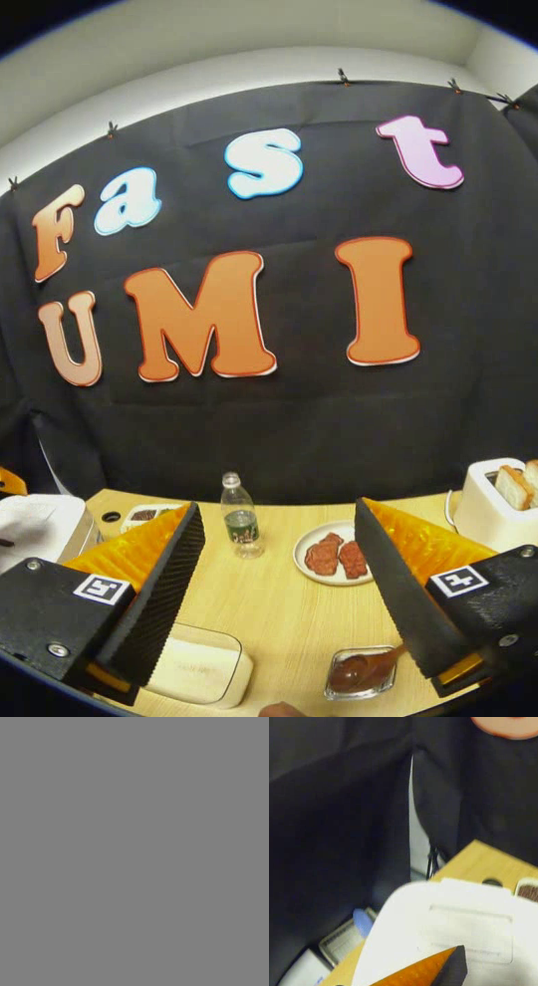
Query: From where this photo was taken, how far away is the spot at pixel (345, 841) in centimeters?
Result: 82.3 cm
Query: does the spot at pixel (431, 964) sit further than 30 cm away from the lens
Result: No
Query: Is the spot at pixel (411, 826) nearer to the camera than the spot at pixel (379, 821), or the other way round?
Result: The spot at pixel (379, 821)
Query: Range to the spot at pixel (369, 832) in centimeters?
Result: 91.7 cm
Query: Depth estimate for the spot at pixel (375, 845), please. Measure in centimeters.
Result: 99.9 cm
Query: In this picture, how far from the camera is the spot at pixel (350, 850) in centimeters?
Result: 87.8 cm
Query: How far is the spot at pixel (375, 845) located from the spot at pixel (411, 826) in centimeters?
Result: 23.7 cm
